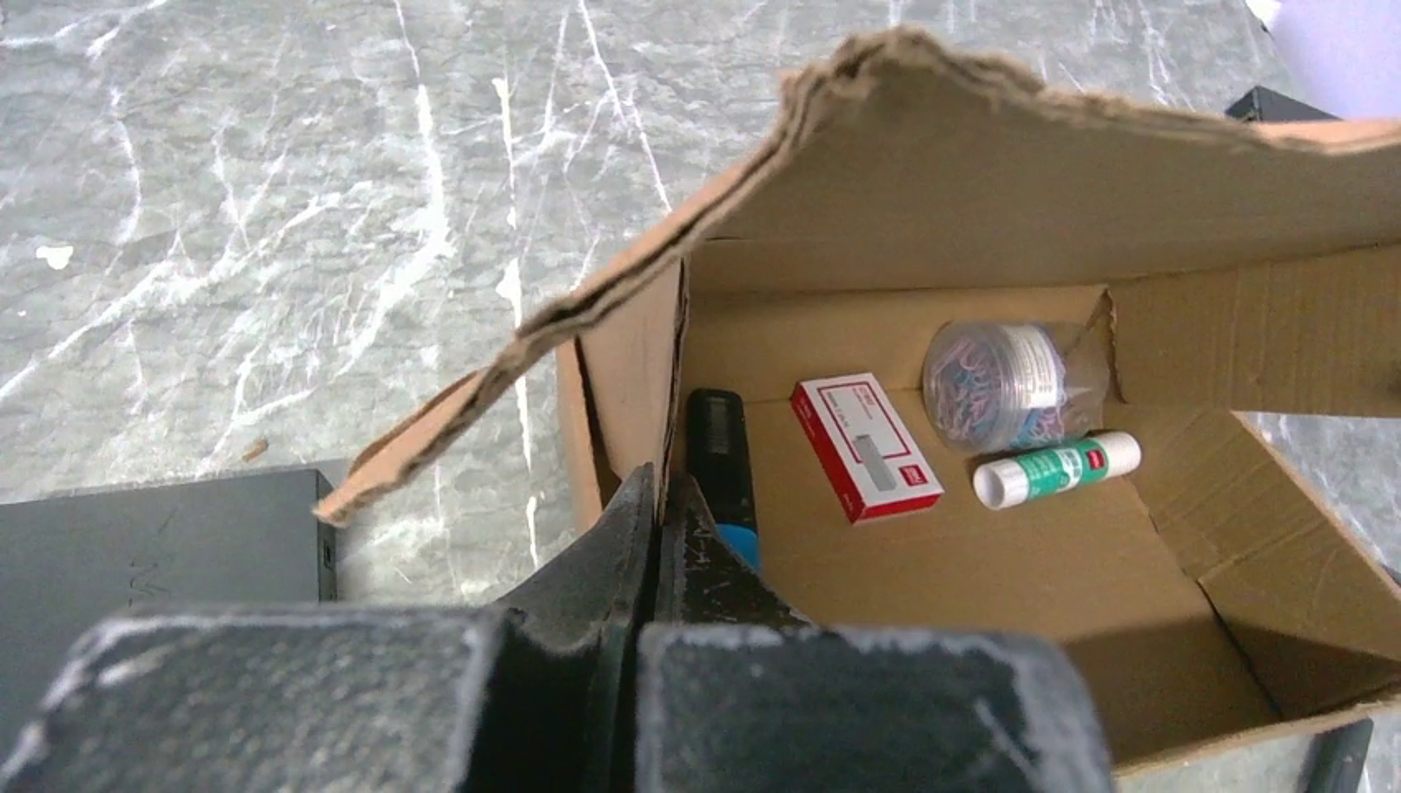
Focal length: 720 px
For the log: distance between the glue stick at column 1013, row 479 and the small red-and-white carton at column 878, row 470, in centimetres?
5.8

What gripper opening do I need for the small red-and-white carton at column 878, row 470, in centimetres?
4.1

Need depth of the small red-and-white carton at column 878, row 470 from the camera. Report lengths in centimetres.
29.4

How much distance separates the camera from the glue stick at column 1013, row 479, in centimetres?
29.8

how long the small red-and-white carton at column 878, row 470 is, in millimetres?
66

